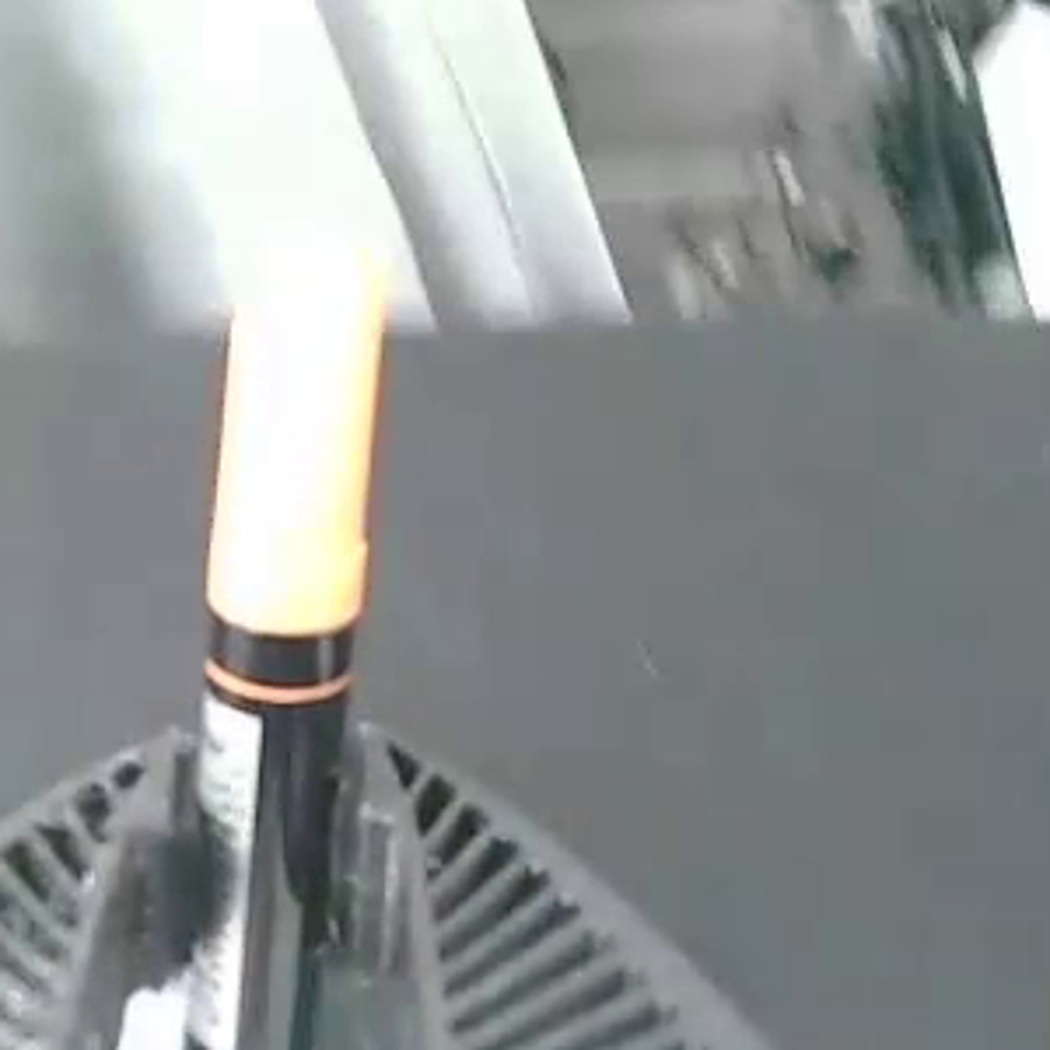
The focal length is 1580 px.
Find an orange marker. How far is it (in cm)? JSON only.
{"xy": [306, 334], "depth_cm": 11.9}
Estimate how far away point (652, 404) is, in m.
0.443
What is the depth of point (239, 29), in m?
0.686
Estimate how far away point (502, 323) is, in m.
0.466
